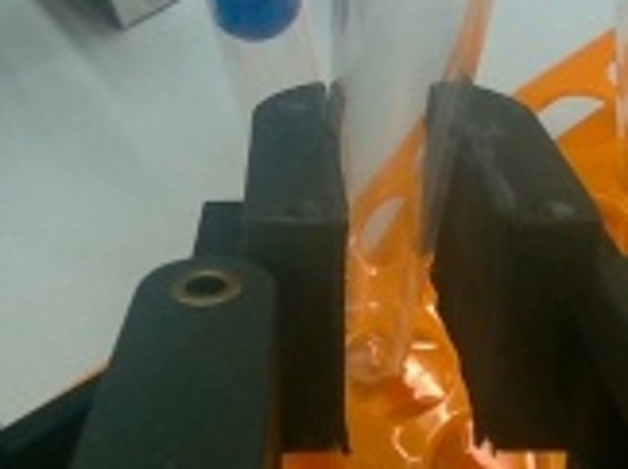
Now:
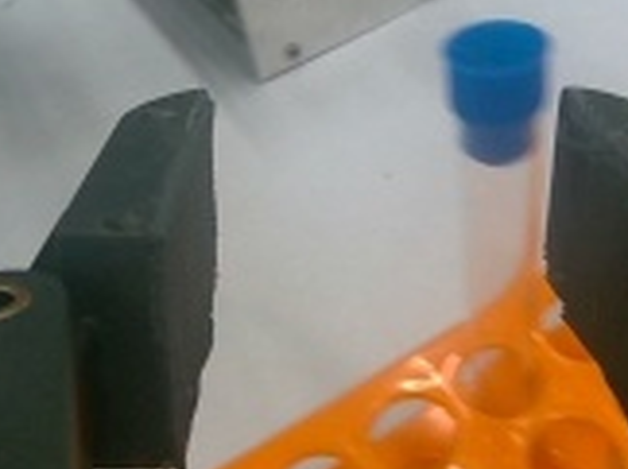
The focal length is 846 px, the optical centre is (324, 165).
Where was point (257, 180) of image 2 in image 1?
[118, 128]
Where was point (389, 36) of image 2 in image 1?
out of view
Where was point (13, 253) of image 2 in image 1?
out of view
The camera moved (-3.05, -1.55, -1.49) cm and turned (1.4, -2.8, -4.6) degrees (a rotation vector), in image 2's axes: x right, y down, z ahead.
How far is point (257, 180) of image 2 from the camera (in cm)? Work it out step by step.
In image 1: (118, 128)
Lens distortion: small
Without the rotation = (118, 128) rotated by (-1.4, 2.8, 4.6) degrees = (164, 134)
Disparity in x = 164 − 257 = -93 px
Pixels from centre = 164 − 324 = -160 px
Depth = (focal length × move right − pixels from centre × move ahead) ÷ disparity = (846 × (-3.05) − (-160) × (-1.49)) ÷ (-93) = (-2580.3 − 238.4) ÷ (-93) = -2818.7 ÷ (-93) = 30.3 cm
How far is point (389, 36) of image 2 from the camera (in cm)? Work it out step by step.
In image 1: out of view, so can't triangulate
Estimated depth ≈ 35.0 cm
